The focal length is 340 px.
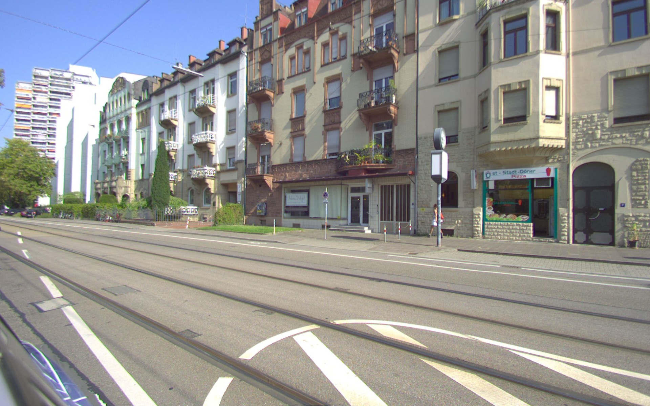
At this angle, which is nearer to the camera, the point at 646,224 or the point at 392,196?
the point at 646,224

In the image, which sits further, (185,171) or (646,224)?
(185,171)

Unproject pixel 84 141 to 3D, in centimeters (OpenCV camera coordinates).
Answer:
(-4661, -1150, 6682)

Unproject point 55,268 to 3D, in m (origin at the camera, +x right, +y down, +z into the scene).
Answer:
(-6.41, 1.56, 8.19)

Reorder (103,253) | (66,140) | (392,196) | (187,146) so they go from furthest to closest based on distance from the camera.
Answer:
(66,140) → (187,146) → (392,196) → (103,253)

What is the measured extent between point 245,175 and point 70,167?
2377 inches

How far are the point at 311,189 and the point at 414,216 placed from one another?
27.6 ft

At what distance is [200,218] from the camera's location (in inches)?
1357

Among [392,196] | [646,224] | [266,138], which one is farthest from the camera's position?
[266,138]

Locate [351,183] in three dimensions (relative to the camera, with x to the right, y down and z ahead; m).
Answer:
(2.14, -1.22, 23.01)

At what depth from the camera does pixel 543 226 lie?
19.9 meters

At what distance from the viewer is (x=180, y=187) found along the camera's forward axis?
125 ft

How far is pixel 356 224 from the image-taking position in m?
25.9

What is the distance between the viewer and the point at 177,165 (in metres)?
38.2

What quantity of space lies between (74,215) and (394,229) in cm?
4349

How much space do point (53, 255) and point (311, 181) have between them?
1633 cm

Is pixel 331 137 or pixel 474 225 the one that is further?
pixel 331 137

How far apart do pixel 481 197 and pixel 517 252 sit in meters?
5.22

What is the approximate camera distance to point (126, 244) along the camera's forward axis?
14.3m

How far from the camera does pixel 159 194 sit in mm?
29980

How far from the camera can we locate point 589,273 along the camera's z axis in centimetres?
944

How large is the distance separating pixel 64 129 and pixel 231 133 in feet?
219

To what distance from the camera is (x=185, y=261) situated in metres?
9.80
